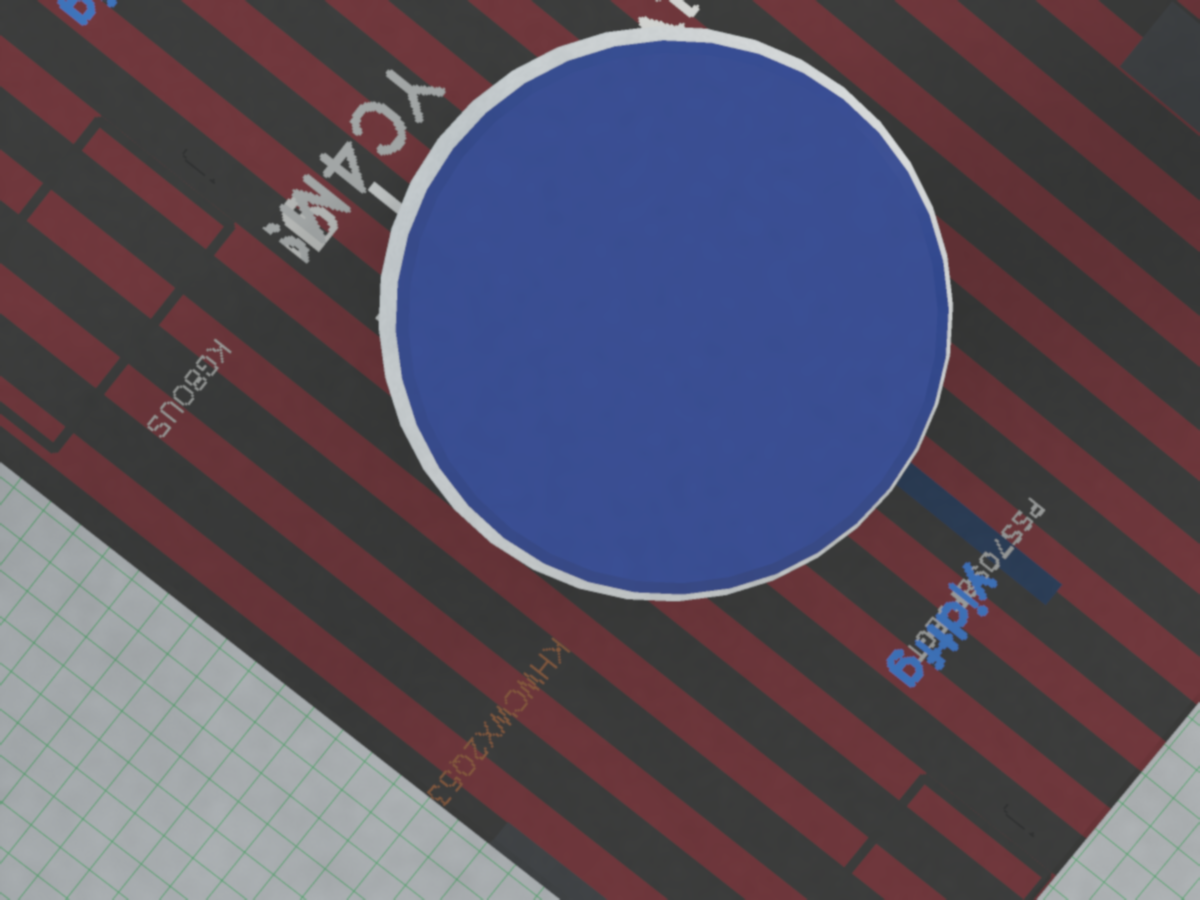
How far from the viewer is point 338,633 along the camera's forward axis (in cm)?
50.6

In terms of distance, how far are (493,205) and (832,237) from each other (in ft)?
0.162

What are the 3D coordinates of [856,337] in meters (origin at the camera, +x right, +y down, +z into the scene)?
(0.037, -0.016, 0.366)

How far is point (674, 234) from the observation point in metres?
0.364

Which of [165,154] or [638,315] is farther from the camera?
[165,154]

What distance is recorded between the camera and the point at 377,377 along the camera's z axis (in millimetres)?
502

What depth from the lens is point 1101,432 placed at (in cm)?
50.7

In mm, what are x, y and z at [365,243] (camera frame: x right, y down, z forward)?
(-47, -41, 500)

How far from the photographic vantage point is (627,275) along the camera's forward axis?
0.364 m

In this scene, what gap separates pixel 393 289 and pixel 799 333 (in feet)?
0.207

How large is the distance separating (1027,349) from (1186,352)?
0.106 ft

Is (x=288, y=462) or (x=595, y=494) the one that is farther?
(x=288, y=462)

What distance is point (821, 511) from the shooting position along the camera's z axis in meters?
0.368

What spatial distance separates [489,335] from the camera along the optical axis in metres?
0.364

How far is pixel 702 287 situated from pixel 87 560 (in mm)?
836

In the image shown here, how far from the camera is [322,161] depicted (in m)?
0.498
